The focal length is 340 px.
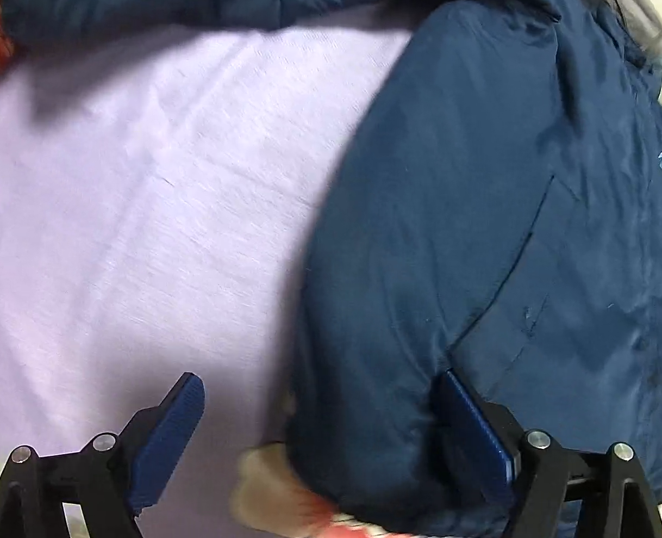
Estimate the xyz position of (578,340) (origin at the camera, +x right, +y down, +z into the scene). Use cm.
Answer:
(13.1, 3.6, 13.9)

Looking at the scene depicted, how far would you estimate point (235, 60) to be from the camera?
158 millimetres

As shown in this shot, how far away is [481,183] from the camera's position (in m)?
0.140

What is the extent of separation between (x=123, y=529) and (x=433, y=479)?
99 mm

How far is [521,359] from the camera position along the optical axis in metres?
0.129

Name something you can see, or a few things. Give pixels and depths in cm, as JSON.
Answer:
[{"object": "lilac sheet", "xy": [117, 218], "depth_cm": 12.9}, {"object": "large navy blue jacket", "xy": [513, 218], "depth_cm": 14.1}]

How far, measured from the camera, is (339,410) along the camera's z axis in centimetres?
10.5

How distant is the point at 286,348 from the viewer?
0.137m

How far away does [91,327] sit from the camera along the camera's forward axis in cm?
12.0

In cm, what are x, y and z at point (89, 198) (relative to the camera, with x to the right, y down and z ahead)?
(-11.4, -3.5, 12.6)

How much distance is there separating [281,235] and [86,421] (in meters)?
0.128

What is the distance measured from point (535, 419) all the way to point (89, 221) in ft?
0.750

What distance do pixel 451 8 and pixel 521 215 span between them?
14.3cm

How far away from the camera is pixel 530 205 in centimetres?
14.6

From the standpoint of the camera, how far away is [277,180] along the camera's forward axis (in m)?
0.148
